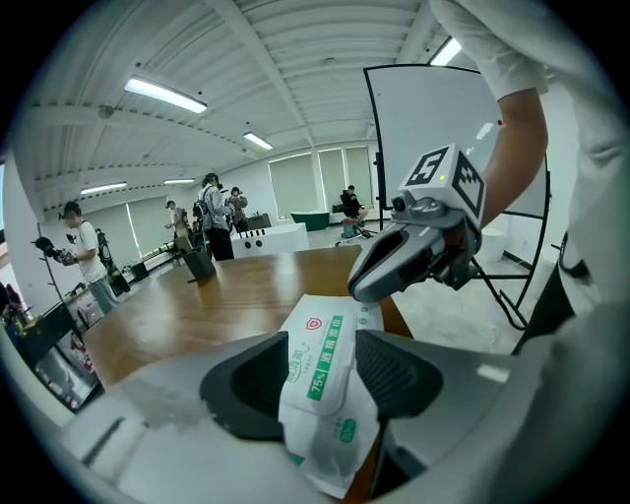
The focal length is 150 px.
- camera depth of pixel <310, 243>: 341.8 centimeters
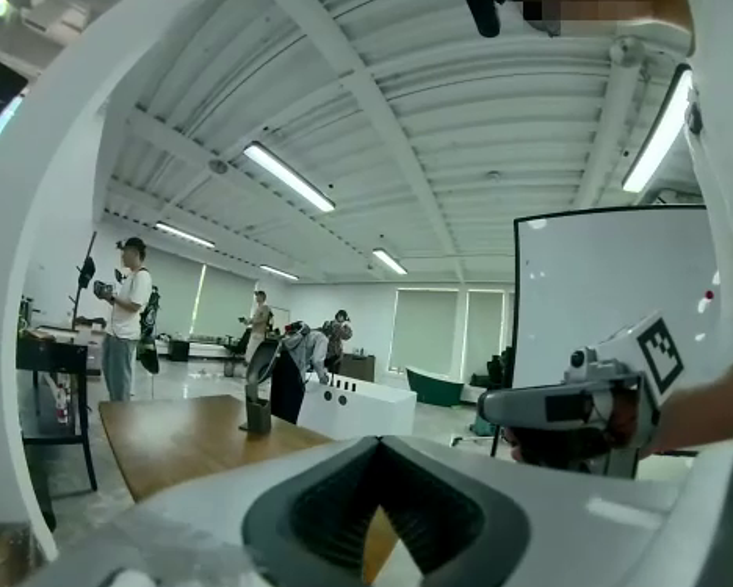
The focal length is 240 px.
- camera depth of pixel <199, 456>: 44.6 centimeters
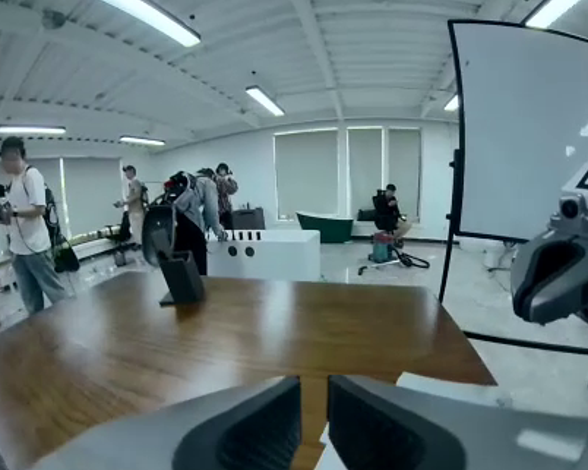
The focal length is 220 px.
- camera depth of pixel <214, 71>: 272.9 centimeters
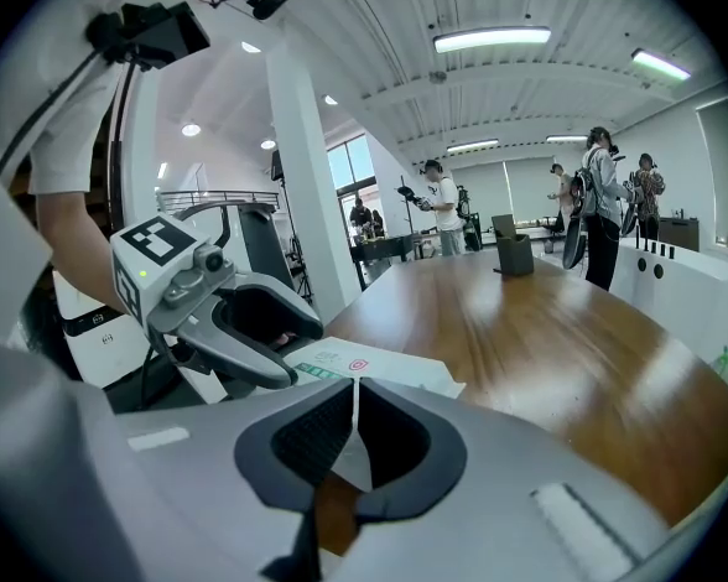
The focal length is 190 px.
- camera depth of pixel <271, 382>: 10.7 centimeters
